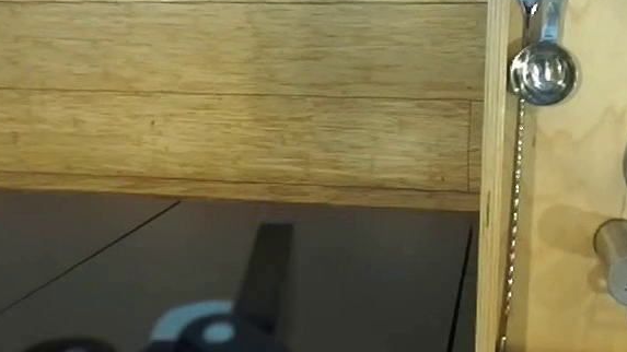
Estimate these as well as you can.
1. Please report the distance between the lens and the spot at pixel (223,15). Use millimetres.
Close to 1227 mm.
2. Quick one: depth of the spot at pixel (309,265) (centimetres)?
I'd estimate 90.6 cm.
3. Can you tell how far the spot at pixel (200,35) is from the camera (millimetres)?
Approximately 1243 mm.
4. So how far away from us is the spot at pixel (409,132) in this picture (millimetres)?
Its depth is about 1198 mm.
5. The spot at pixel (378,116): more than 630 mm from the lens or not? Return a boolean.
true
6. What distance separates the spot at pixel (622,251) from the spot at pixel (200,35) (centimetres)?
Best guess: 88.3 cm.
